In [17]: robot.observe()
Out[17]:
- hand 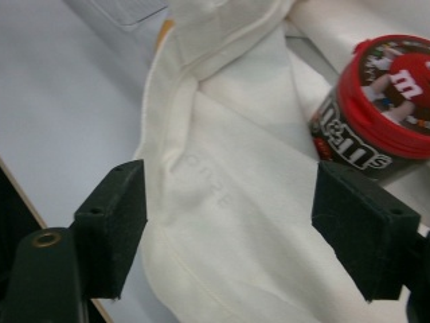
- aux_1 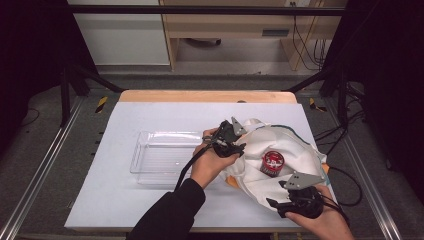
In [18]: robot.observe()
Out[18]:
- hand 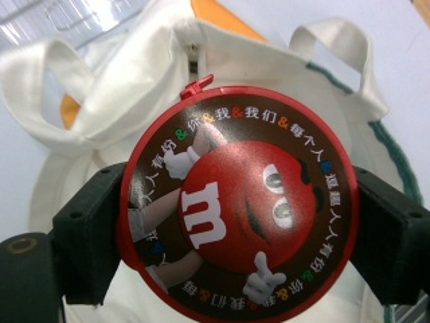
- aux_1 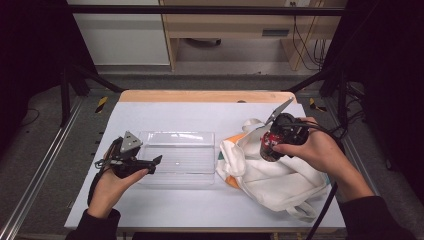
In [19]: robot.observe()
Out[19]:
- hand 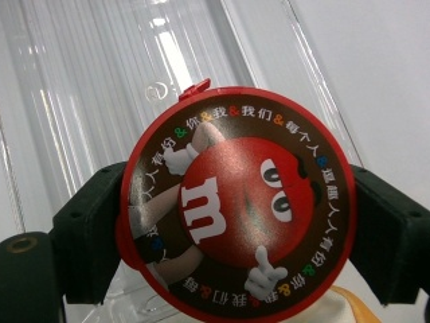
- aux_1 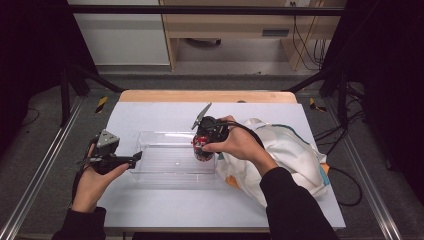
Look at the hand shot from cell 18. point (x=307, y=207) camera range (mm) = 82
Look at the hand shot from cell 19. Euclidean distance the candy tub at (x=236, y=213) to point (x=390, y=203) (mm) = 39
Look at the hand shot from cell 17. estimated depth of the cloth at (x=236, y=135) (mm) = 171
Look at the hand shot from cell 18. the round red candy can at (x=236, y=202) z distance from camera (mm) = 81
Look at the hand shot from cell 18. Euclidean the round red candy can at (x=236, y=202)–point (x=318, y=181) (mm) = 24
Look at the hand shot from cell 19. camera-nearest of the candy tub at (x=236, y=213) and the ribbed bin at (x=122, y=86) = candy tub
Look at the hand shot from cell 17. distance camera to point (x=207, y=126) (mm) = 177
